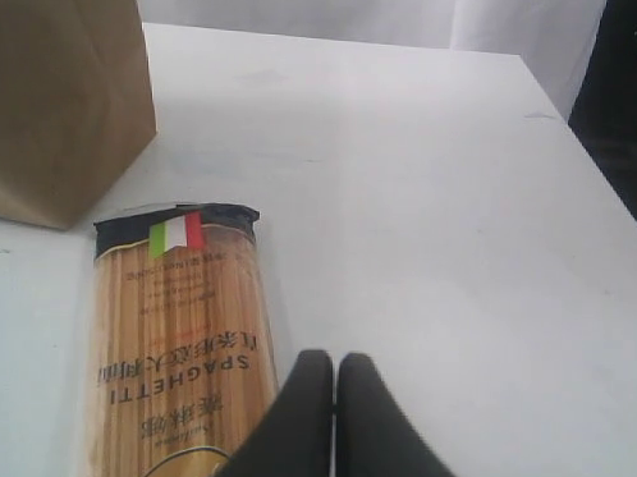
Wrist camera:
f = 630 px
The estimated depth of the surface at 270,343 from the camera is 311 mm.
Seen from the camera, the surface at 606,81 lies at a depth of 2116 mm.
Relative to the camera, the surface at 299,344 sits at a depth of 331 mm.
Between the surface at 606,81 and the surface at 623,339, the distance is 2026 mm.
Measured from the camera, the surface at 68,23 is 354 mm away.
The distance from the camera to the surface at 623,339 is 352 mm.
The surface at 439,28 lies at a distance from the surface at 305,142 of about 353 mm.
